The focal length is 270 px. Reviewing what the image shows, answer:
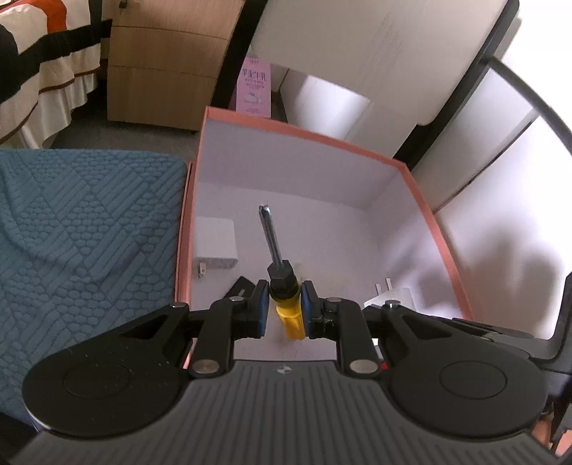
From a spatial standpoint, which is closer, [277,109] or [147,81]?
[147,81]

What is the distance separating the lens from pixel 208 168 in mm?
330

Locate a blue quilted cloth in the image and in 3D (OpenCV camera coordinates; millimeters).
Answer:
[79,233], at (-237, 11, 239)

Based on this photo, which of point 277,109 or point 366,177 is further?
point 277,109

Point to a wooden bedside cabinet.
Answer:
(168, 61)

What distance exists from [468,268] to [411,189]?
14.9 centimetres

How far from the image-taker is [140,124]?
877 millimetres

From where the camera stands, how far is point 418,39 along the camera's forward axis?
9.74 inches

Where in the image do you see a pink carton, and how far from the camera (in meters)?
(254, 86), 1.015 meters

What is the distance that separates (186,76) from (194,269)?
0.740 metres

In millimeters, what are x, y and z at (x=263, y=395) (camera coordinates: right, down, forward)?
(-5, 38, 50)

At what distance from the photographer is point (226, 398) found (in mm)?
48

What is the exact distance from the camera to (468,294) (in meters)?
0.319

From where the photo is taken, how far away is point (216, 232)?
0.936 feet

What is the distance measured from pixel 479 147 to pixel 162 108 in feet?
3.071

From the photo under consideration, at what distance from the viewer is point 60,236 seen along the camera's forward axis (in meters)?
0.226

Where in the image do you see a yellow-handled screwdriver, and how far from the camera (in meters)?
(288, 311), 0.148 meters

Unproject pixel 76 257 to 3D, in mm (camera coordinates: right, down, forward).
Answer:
(-228, 37, 224)

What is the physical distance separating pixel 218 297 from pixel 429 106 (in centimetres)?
38.5

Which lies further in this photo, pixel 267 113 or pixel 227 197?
pixel 267 113

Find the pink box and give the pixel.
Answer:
[358,147]

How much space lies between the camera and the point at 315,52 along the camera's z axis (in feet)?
0.843
